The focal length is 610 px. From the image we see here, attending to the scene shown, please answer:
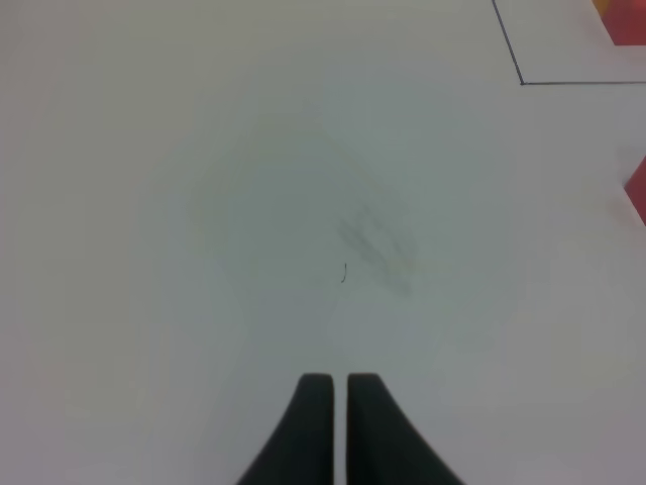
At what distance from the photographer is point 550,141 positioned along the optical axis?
0.47 metres

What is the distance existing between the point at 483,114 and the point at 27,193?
0.34m

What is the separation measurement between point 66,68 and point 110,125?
0.08 m

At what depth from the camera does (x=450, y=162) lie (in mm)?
454

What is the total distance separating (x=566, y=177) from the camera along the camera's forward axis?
44.7 cm

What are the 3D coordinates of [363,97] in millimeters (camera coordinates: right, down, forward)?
(34, -113, 490)

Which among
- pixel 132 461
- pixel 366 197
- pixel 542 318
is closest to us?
pixel 132 461

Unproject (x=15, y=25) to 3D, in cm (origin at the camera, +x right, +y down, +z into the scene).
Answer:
(-26.3, -18.3, 53.3)

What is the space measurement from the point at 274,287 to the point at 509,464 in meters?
0.17

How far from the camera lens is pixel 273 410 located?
348mm

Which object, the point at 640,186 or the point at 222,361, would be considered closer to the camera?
the point at 222,361

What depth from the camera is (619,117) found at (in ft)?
1.58

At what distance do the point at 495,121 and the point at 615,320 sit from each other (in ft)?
0.58

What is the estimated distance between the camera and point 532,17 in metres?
0.55

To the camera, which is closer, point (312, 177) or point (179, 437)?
point (179, 437)

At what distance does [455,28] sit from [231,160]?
0.781 feet

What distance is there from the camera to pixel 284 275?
39.8 centimetres

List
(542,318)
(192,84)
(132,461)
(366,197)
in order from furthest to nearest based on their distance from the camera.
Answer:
(192,84) → (366,197) → (542,318) → (132,461)

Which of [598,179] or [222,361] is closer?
[222,361]

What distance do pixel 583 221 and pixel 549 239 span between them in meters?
0.03

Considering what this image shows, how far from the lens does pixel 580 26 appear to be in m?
0.54

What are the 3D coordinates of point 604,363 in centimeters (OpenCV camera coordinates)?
(16.8, 7.4, 36.8)

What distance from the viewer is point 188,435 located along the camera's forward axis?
0.34m
